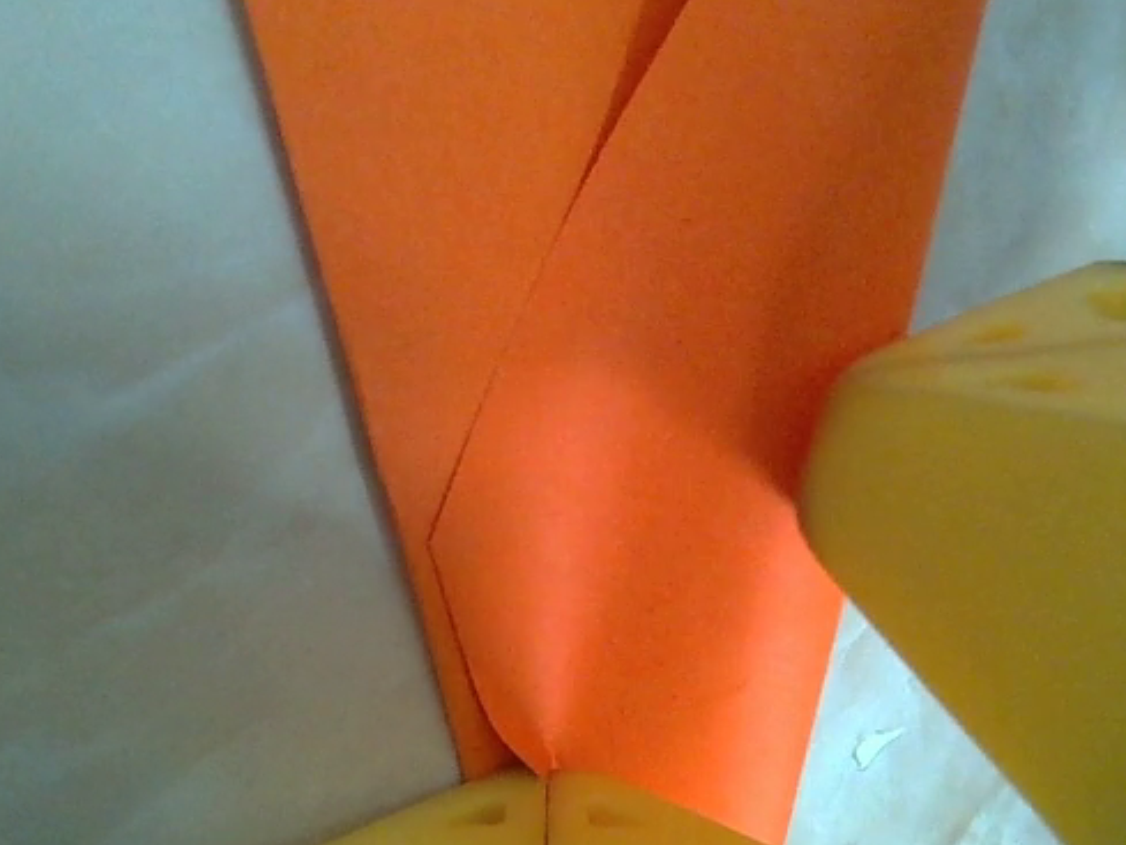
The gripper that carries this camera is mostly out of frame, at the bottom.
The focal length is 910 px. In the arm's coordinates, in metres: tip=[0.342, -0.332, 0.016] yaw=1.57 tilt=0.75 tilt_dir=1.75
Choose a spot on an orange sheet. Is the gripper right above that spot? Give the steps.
Orange sheet: at (615, 171)
Where the gripper would land: (534, 807)
Gap right in the image ~ 0.005 m
Gap up in the image ~ 0.063 m
Image right, in the arm's axes = (cos(yaw), sin(yaw)) = (cos(1.57), sin(1.57)) = (0.001, 1.000)
Image up, in the arm's axes = (-sin(yaw), cos(yaw)) = (-1.000, 0.001)
Move = gap right * image right + gap up * image up = 0.005 * (0.001, 1.000) + 0.063 * (-1.000, 0.001) = (-0.063, 0.005) m
New position = tip + move = (0.342, -0.332) + (-0.063, 0.005) = (0.279, -0.327) m
Distance to move = sqrt((-0.063)**2 + 0.005**2) = 0.063 m
Lined up (within 0.02 m)? 0.063 >= 0.02, so no
